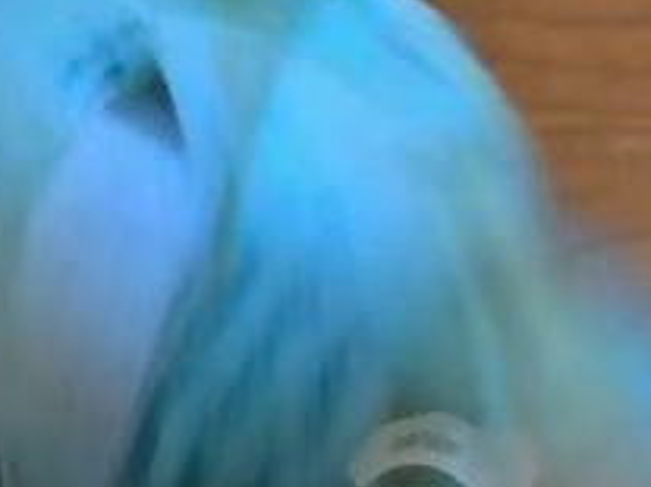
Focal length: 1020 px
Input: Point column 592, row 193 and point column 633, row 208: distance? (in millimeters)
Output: 20
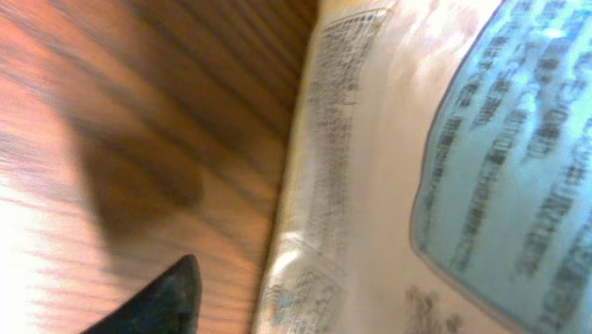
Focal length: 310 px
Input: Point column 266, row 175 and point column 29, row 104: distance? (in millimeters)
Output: 86
